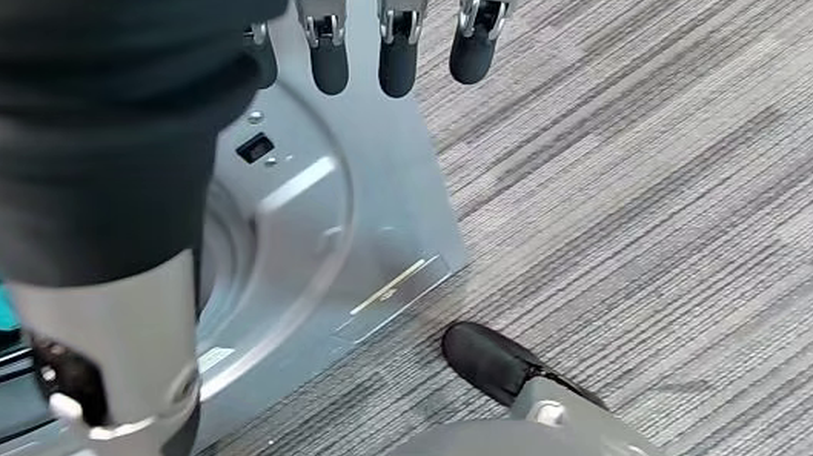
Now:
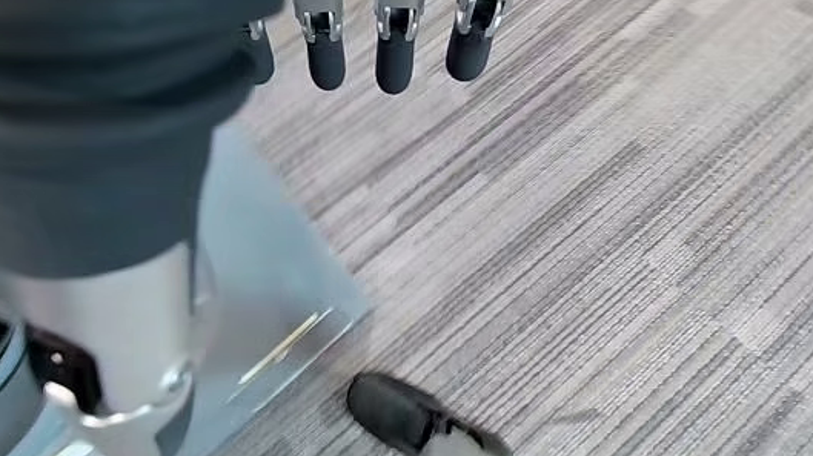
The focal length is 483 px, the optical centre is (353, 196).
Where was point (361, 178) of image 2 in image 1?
[461, 135]
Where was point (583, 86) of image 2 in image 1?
[715, 44]
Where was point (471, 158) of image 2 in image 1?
[581, 118]
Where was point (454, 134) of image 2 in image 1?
[564, 92]
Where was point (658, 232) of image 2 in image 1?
[794, 206]
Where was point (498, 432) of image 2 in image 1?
[597, 392]
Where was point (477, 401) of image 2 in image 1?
[576, 361]
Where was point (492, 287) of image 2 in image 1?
[599, 251]
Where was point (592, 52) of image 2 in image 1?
[728, 7]
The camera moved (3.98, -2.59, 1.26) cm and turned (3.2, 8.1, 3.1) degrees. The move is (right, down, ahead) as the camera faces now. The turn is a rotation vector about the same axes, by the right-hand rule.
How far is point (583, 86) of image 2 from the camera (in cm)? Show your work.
Match in image 1: (715, 44)
Lens distortion: small
Without the rotation = (715, 44) rotated by (-3.2, -8.1, -3.1) degrees = (607, 69)
Parallax in x = 607 − 583 = 24 px
Pixels from centre = 607 − 353 = 254 px
Depth = (focal length × move right − pixels from centre × move ahead) / parallax = (483 × 3.98 − 254 × 1.26) / 24 = (1922.34 − 320.04) / 24 = 1602.3 / 24 = 66.8 cm
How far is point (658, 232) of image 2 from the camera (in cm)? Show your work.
Match in image 1: (794, 206)
Lens distortion: small
Without the rotation = (794, 206) rotated by (-3.2, -8.1, -3.1) degrees = (684, 211)
Parallax in x = 684 − 658 = 26 px
Pixels from centre = 684 − 353 = 331 px
Depth = (focal length × move right − pixels from centre × move ahead) / parallax = (483 × 3.98 − 331 × 1.26) / 26 = (1922.34 − 417.06) / 26 = 1505.28 / 26 = 57.9 cm
